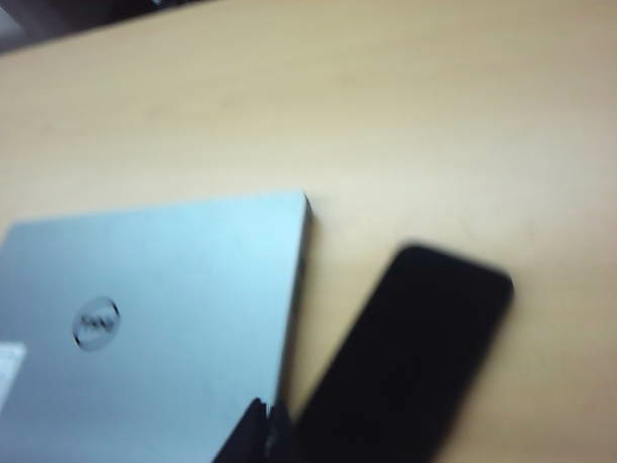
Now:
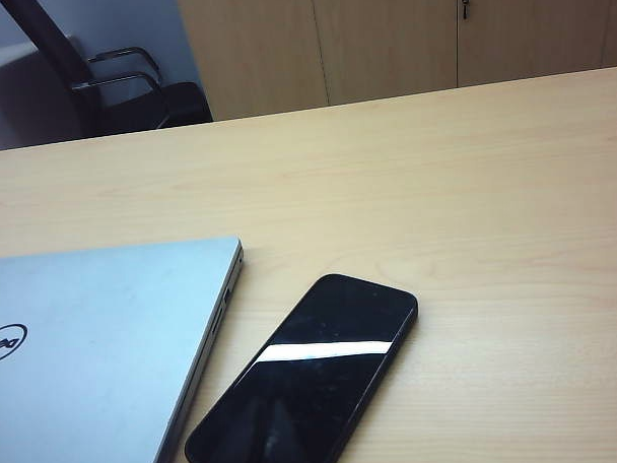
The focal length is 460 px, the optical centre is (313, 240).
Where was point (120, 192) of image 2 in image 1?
[165, 110]
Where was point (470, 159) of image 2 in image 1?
[578, 47]
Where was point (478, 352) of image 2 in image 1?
[582, 349]
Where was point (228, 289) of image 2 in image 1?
[301, 259]
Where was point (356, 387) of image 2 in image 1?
[449, 396]
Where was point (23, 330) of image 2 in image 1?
[114, 308]
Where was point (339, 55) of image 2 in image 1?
out of view
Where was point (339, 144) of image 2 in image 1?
[406, 24]
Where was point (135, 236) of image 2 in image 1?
[193, 175]
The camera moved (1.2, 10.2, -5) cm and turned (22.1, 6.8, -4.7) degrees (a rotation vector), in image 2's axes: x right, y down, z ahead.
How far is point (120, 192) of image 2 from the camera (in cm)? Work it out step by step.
In image 1: (165, 110)
Lens distortion: small
With the camera's turn undone = (165, 110) rotated by (-22.1, -6.8, 4.7) degrees = (113, 275)
Shift in y = 275 − 192 = 83 px
Pixels from centre = 275 − 240 = 35 px
Depth = (focal length × move down − pixels from centre × move ahead) / shift = (460 × 10.2 − 35 × (-5)) / 83 = (4692 − (-175)) / 83 = 4867 / 83 = 58.6 cm
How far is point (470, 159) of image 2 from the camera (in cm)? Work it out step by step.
In image 1: (578, 47)
Lens distortion: small
With the camera's turn undone = (578, 47) rotated by (-22.1, -6.8, 4.7) degrees = (500, 257)
Shift in y = 257 − 159 = 98 px
Pixels from centre = 257 − 240 = 17 px
Depth = (focal length × move down − pixels from centre × move ahead) / shift = (460 × 10.2 − 17 × (-5)) / 98 = (4692 − (-85)) / 98 = 4777 / 98 = 48.7 cm
